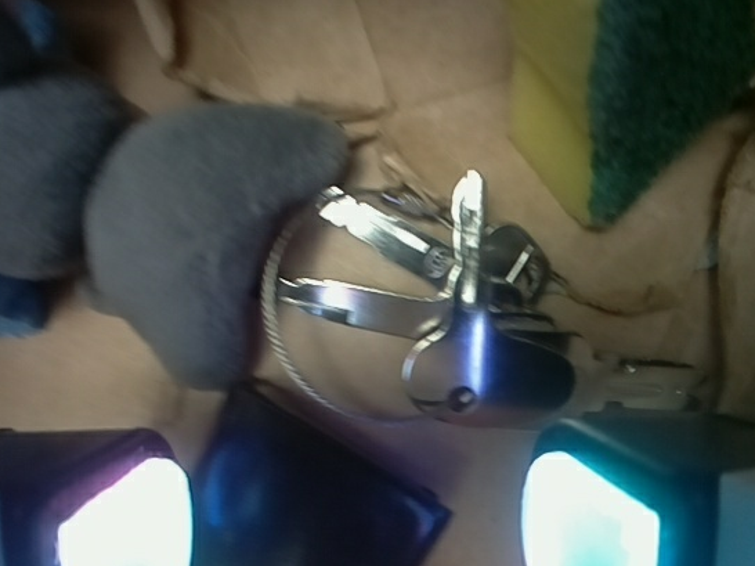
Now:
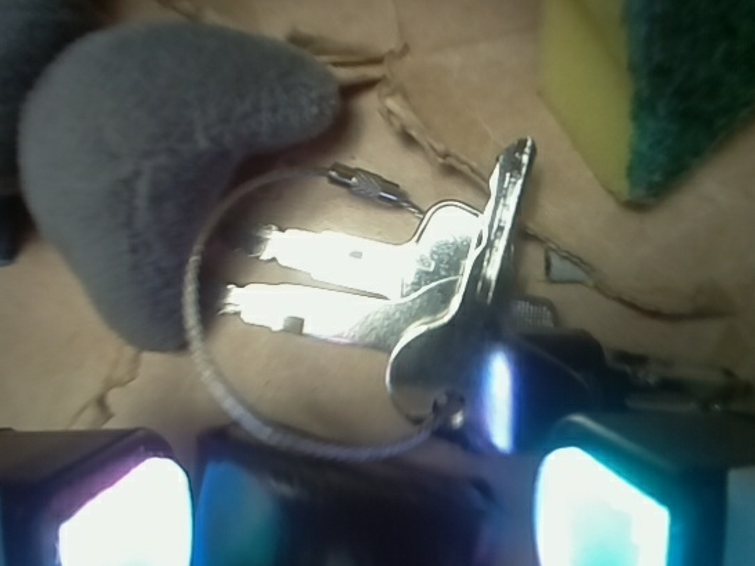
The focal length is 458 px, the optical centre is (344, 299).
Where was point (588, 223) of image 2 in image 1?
[559, 245]
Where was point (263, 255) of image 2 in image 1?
moved
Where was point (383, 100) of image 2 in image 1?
[382, 156]
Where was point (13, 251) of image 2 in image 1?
[43, 319]
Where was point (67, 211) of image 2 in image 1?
[139, 290]
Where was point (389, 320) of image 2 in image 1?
moved
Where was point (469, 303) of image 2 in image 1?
moved
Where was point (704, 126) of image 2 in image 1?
[647, 168]
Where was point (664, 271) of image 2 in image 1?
[621, 278]
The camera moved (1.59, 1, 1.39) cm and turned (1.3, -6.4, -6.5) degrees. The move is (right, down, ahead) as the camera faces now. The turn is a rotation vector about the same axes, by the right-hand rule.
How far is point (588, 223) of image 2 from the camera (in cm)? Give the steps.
Same point in image 1: (559, 245)
Lens distortion: small
Corrected for the turn = (559, 245) rotated by (-1.3, 6.4, 6.5) degrees = (629, 282)
Parallax in y = 282 - 223 = 59 px
Pixels from centre = 282 - 299 = -17 px
Depth = (focal length * move down - pixels from centre * move ahead) / parallax = (458 * 1 - (-17) * 1.39) / 59 = (458 - (-23.63)) / 59 = 481.63 / 59 = 8.2 cm
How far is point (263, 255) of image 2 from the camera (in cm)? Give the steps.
Same point in image 1: it moved, so can't triangulate
Depth ≈ 9.1 cm
